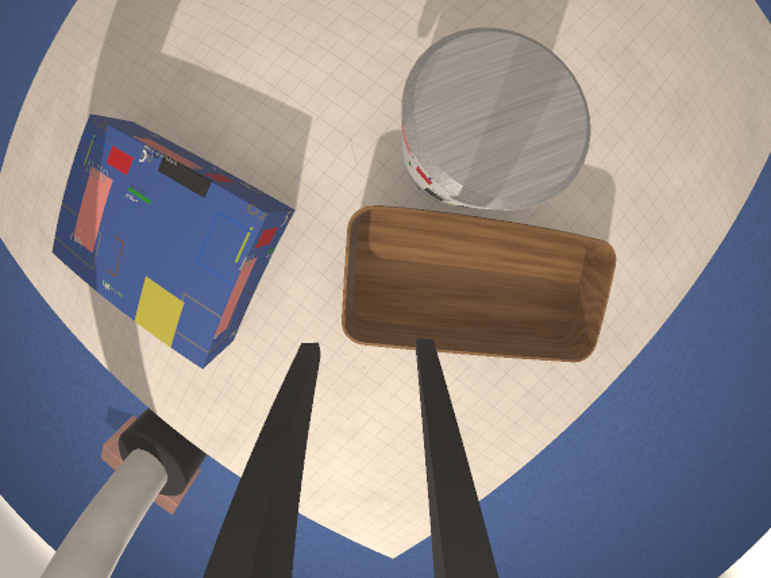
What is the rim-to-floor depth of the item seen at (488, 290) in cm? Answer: ~3.9 centimeters
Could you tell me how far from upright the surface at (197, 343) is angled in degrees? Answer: ~90°
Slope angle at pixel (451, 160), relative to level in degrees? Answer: ~0°
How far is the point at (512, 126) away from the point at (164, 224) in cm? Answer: ~19.4 centimeters
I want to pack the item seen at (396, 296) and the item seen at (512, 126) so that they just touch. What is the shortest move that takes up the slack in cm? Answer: ~0.5 centimeters
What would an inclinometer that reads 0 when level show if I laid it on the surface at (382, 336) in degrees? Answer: ~90°
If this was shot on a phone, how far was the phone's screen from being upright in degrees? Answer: ~76°
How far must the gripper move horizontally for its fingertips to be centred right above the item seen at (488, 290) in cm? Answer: ~6.1 centimeters
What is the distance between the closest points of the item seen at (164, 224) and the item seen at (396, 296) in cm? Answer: ~4.3 centimeters
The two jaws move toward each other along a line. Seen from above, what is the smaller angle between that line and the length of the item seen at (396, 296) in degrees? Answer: ~7°
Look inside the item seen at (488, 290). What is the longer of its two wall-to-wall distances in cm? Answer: ~16.2 centimeters
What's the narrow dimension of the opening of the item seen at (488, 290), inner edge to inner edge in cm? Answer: ~7.8 centimeters
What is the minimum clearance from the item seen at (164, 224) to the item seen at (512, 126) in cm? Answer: ~7.8 centimeters
